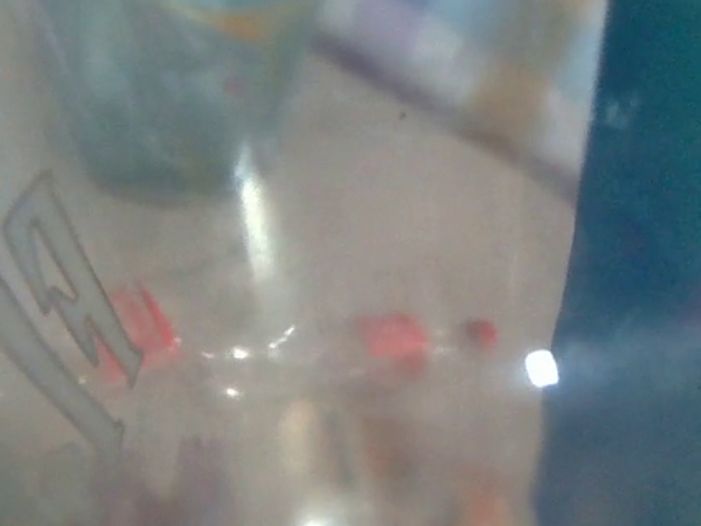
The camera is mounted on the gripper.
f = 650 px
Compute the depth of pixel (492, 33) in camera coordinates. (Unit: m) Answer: roughly 0.736 m
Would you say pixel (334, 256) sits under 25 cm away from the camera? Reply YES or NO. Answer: NO
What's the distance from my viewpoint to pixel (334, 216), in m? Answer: roughly 0.616 m
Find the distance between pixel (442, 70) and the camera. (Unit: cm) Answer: roughly 79.5 cm
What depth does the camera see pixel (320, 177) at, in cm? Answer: roughly 63.9 cm
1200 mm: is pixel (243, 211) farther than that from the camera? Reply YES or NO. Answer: NO
